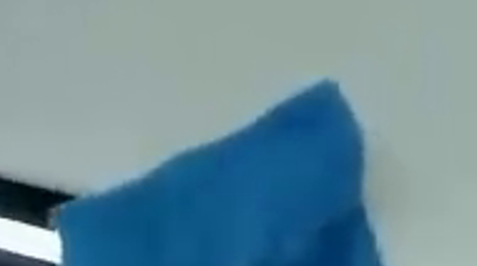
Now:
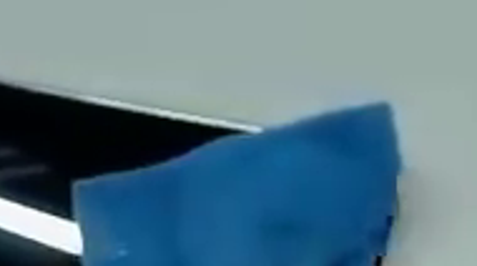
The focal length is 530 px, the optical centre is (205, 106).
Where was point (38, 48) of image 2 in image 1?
out of view
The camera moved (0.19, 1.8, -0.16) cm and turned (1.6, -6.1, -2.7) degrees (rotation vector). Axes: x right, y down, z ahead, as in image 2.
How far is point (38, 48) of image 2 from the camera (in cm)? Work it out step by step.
In image 1: out of view, so can't triangulate
Depth by eye ~ 22.1 cm
